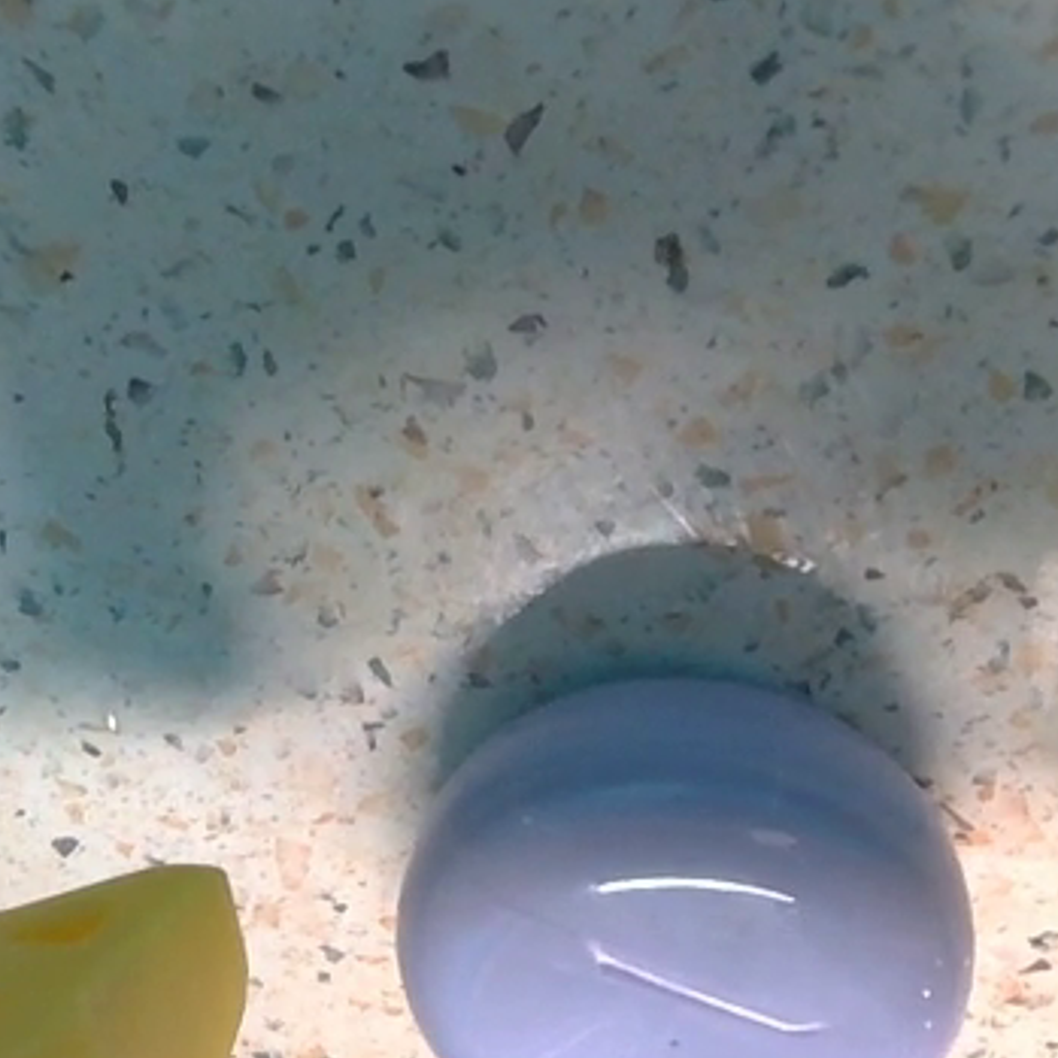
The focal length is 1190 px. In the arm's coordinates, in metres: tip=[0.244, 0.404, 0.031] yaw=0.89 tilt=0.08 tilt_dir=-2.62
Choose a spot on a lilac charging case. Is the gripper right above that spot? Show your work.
Lilac charging case: at (683, 926)
Where the gripper would land: (695, 926)
Offset right in the image ~ -0.001 m
Offset up in the image ~ 0.001 m
Image right, in the arm's axes = (cos(yaw), sin(yaw)) = (cos(0.89), sin(0.89)) = (0.629, 0.777)
Image up, in the arm's axes = (-sin(yaw), cos(yaw)) = (-0.777, 0.629)
Move = offset right * image right + offset up * image up = -0.001 * (0.629, 0.777) + 0.001 * (-0.777, 0.629) = (-0.001, 0.000) m
Target = tip + move = (0.244, 0.404) + (-0.001, 0.000) = (0.243, 0.404) m
Length of the move = sqrt((-0.001)**2 + 0.000**2) = 0.001 m
Lined up (within 0.02 m)? 0.001 < 0.02, so yes
